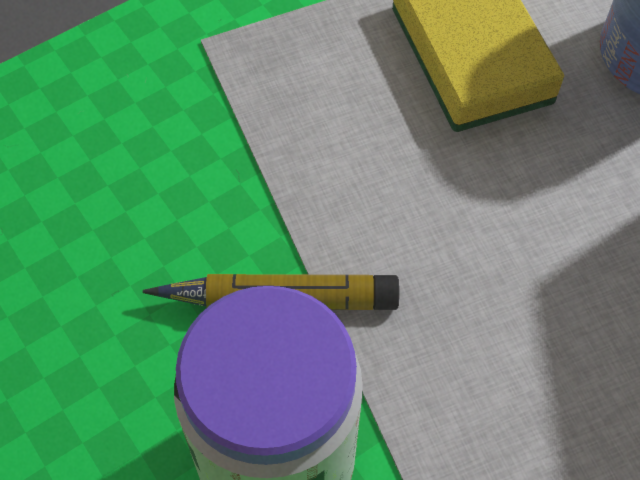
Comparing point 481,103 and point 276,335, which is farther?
point 481,103

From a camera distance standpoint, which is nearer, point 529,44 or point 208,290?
point 208,290

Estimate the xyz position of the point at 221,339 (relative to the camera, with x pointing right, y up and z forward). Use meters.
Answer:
(-0.036, -0.036, 0.369)

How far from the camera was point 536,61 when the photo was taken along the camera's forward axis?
540 millimetres

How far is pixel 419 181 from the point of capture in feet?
1.749

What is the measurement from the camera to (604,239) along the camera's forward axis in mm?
517

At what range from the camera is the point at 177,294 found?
48.8cm

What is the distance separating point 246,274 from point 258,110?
10.8cm

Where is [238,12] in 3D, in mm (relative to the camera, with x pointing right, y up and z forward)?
(-47, 132, 592)

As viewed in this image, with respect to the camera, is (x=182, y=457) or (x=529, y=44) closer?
(x=182, y=457)

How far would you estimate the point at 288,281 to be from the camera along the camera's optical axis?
1.594 feet

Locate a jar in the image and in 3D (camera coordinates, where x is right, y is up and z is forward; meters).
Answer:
(269, 389), at (-0.018, -0.053, 0.360)

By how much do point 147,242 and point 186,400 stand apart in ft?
0.570

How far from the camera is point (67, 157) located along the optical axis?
1.781 ft

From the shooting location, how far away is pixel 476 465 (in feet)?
1.510

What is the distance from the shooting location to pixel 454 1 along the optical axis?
1.838 ft

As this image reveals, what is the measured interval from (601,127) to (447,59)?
0.301ft

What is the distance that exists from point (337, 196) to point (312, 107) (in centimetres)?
5.8
